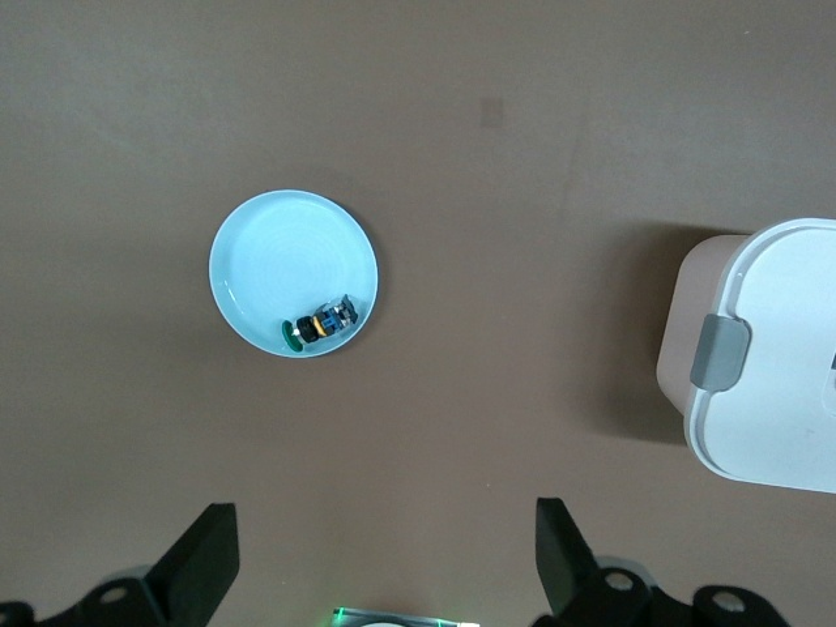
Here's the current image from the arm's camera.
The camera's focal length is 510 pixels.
### Which side of the image, right or left, is nearer to the light blue plate at (260, 260)?
left

### The light blue plate at (260, 260) never gets reached by a sideways scan starting at the image centre if the scan goes which way, left or right?
right

